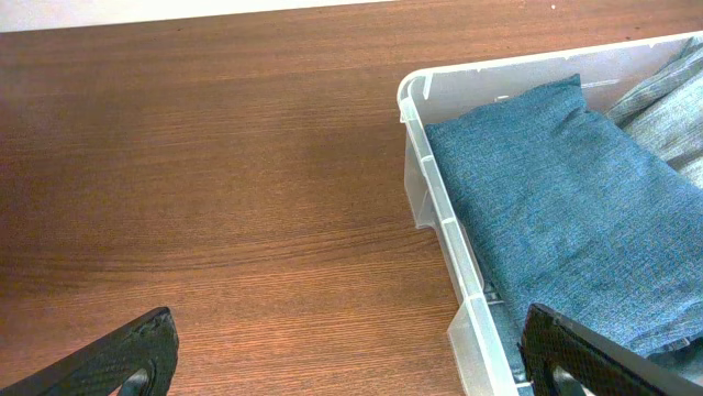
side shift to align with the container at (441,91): 0.078 m to the right
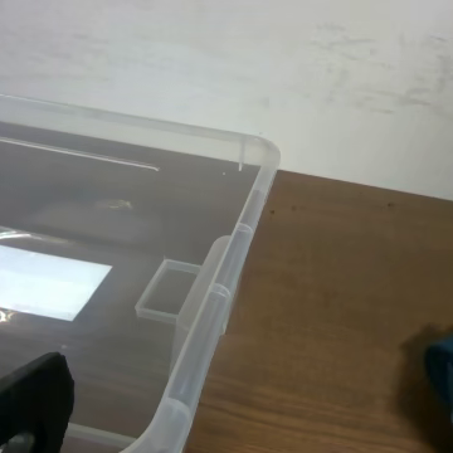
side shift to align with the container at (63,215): 0.193 m to the left
